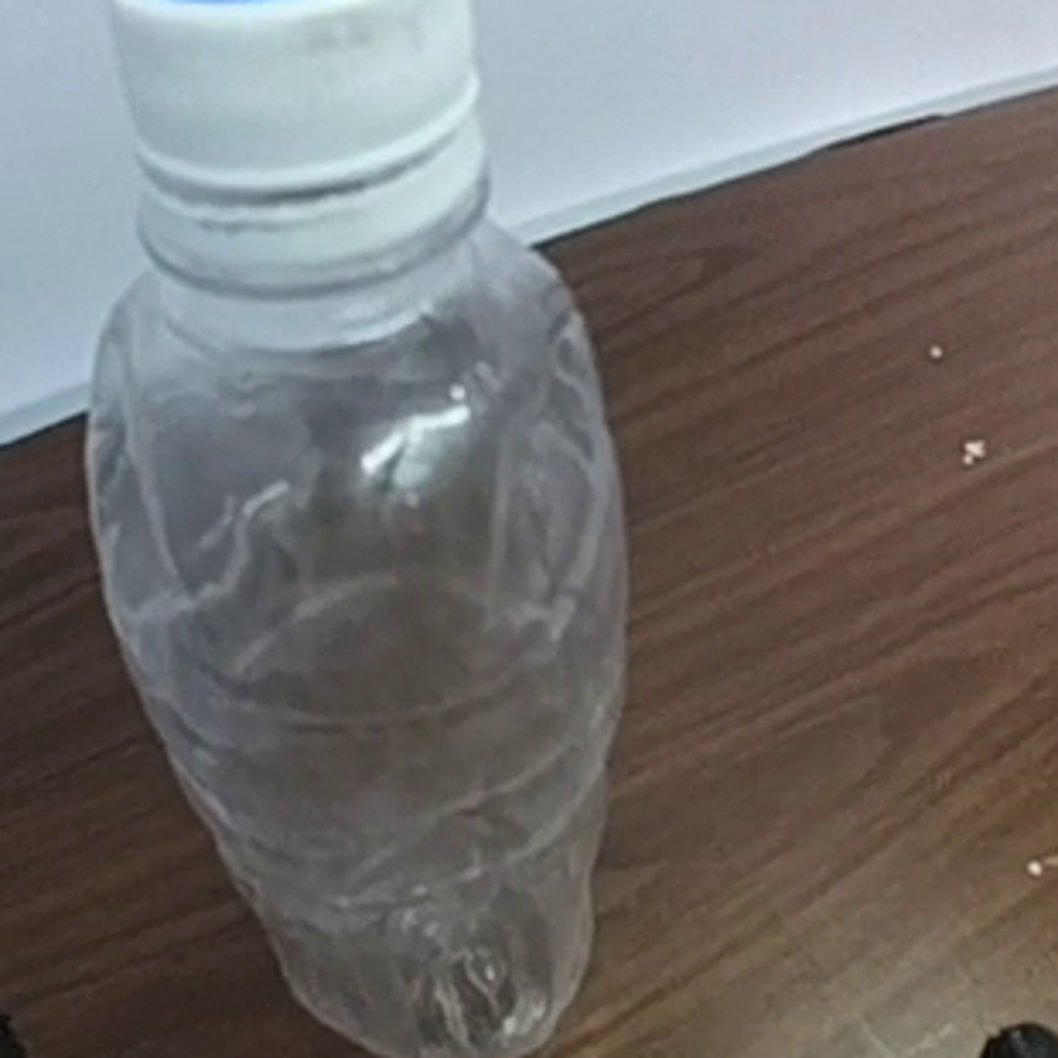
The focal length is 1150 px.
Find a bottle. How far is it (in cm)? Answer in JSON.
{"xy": [360, 476], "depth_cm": 10.1}
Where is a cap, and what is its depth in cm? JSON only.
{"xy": [298, 39], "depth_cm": 7.7}
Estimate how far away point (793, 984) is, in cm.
22.7
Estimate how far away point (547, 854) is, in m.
0.159
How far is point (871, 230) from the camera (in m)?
0.420
